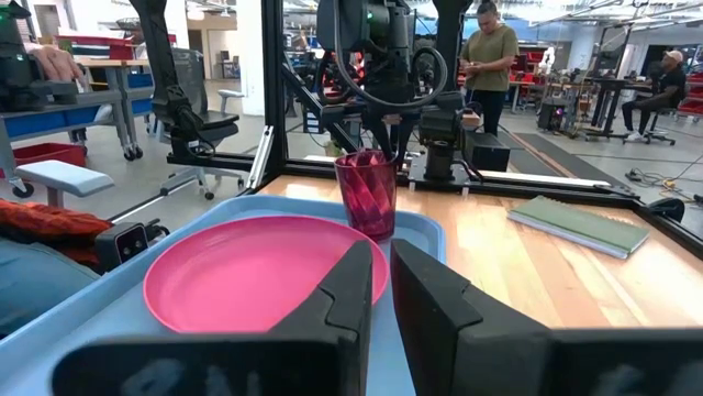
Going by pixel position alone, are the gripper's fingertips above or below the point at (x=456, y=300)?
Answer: above
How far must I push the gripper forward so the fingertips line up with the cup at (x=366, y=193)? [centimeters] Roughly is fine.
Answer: 35 centimetres
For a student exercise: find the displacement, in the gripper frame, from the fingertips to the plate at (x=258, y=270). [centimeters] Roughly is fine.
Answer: left by 12 centimetres, then down by 18 centimetres, then forward by 28 centimetres
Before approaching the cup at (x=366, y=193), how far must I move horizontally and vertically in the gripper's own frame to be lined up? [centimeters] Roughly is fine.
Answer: right by 1 centimetre, then down by 11 centimetres
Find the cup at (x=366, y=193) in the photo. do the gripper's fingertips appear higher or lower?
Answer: lower
